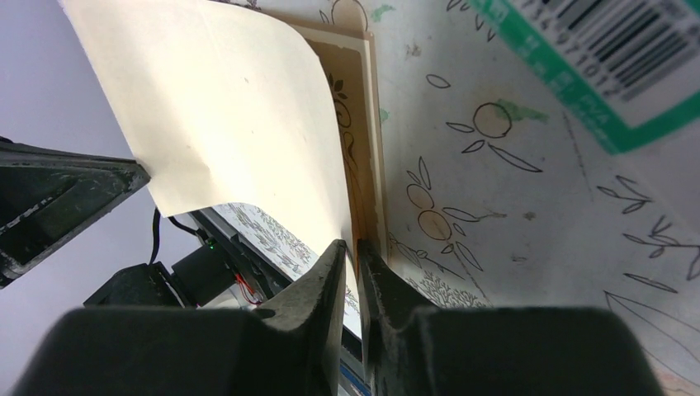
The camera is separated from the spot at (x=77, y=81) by 0.530 meters.
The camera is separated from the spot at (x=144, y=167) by 0.212 meters.
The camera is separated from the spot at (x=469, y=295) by 0.114 meters.
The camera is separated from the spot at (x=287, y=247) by 0.246 meters.
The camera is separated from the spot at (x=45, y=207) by 0.197 meters.
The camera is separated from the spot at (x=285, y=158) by 0.165 meters.
